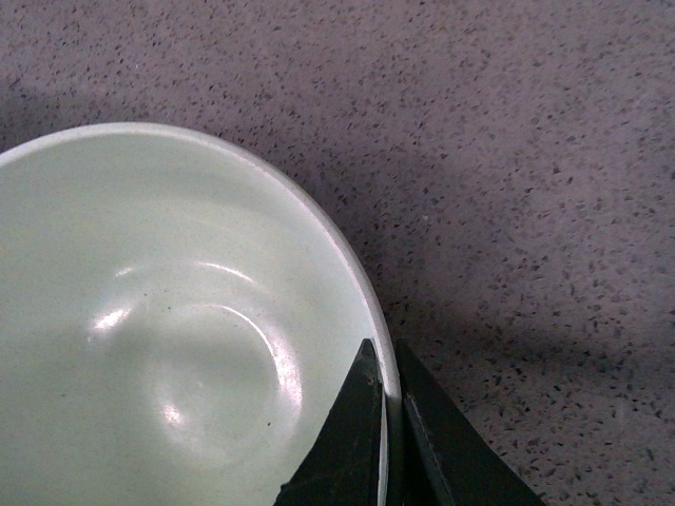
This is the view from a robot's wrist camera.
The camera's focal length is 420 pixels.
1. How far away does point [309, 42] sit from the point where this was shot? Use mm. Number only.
190
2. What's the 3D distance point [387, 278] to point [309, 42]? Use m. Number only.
0.116
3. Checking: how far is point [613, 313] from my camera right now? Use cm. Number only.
14.1
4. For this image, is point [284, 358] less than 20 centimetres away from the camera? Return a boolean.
True
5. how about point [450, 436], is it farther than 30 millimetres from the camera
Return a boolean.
True
